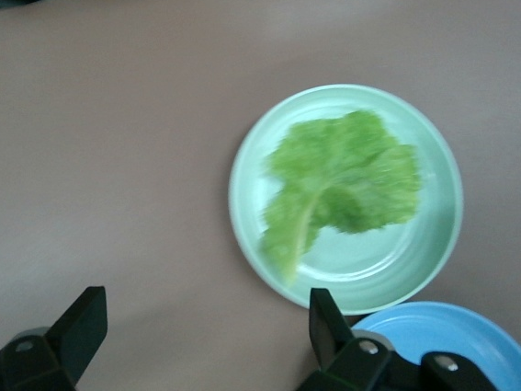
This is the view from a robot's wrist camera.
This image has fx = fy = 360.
> If the lettuce at column 350, row 178 were shoved to the right across the picture, would it head toward the edge or the middle?
the edge
> Which side of centre would the mint green plate at column 370, row 270 appear on in a copy of this photo wrongly mirrored left-to-right once, left or right?
left
